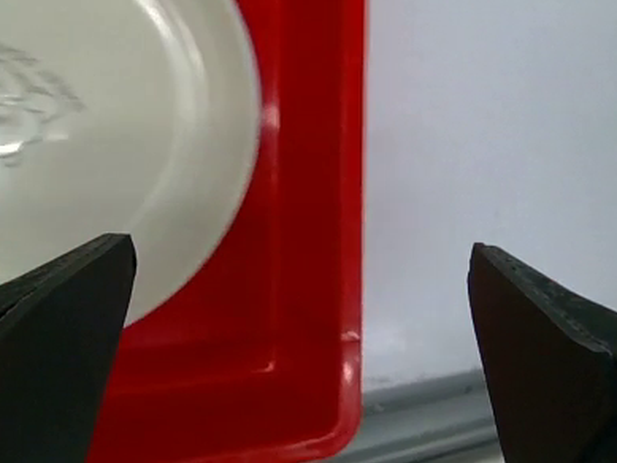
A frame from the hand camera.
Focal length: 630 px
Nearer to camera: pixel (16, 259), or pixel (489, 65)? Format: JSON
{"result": "pixel (16, 259)"}
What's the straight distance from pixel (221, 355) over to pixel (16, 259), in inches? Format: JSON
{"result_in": 5.3}
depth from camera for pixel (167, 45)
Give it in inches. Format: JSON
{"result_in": 10.9}
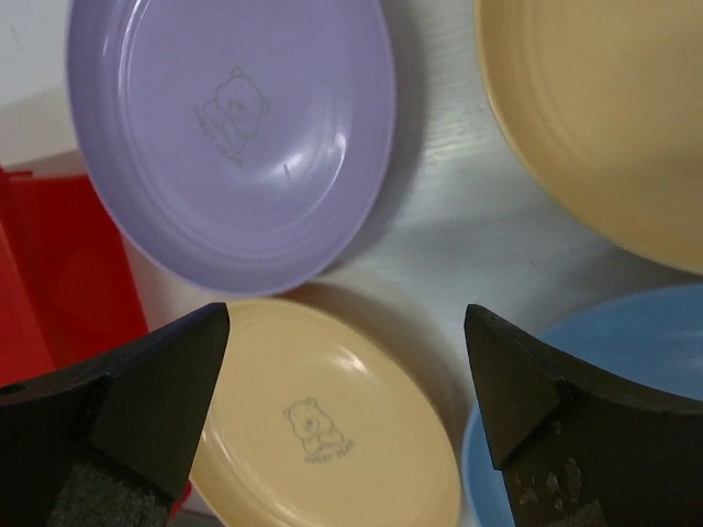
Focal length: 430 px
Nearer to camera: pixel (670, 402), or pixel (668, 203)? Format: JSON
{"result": "pixel (670, 402)"}
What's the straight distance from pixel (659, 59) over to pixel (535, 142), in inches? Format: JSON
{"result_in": 2.1}
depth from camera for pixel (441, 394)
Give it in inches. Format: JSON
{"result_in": 9.4}
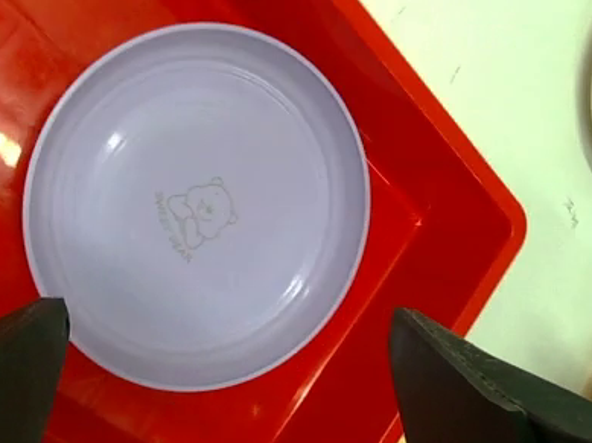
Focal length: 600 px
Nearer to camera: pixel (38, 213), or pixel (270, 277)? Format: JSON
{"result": "pixel (38, 213)"}
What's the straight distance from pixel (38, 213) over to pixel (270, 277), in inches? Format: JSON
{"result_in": 5.3}
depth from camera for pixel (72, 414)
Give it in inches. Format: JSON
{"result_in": 12.5}
